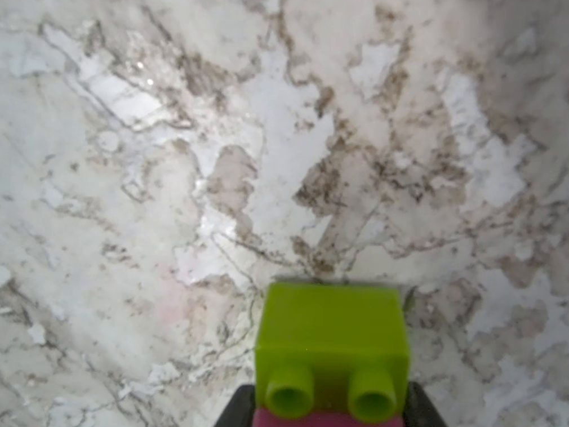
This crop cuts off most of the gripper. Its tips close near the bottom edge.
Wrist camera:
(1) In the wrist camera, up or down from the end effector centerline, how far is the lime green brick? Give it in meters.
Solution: Up 0.027m
